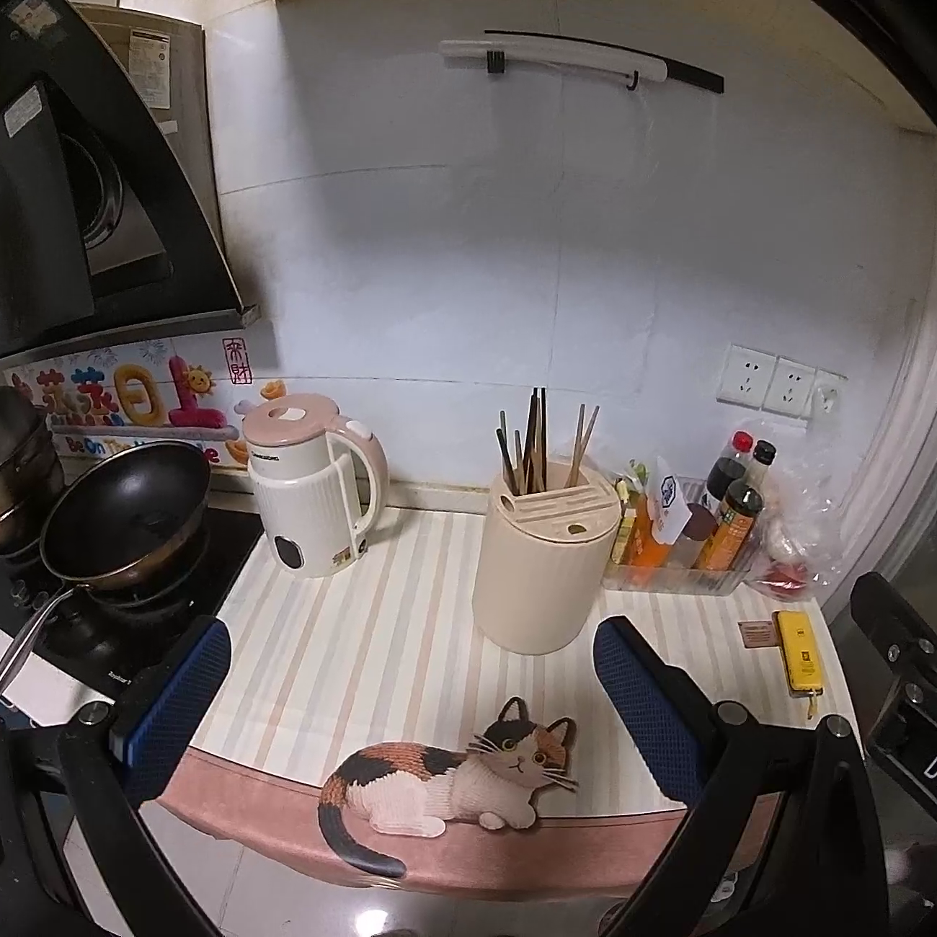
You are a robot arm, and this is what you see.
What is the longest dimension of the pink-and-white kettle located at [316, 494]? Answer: The overall length of the pink-and-white kettle located at [316, 494] works out to 24.5 cm.
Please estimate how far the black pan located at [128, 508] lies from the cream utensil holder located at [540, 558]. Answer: The distance of the black pan located at [128, 508] from the cream utensil holder located at [540, 558] is about 61.4 cm.
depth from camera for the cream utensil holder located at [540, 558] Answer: Relative to the camera, the cream utensil holder located at [540, 558] sits at a depth of 39.2 cm.
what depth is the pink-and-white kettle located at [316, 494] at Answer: Along the camera's viewing axis, the pink-and-white kettle located at [316, 494] is 51.7 cm out.
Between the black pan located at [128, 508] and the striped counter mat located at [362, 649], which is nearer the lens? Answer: Between the striped counter mat located at [362, 649] and the black pan located at [128, 508], the lens is nearest to the striped counter mat.
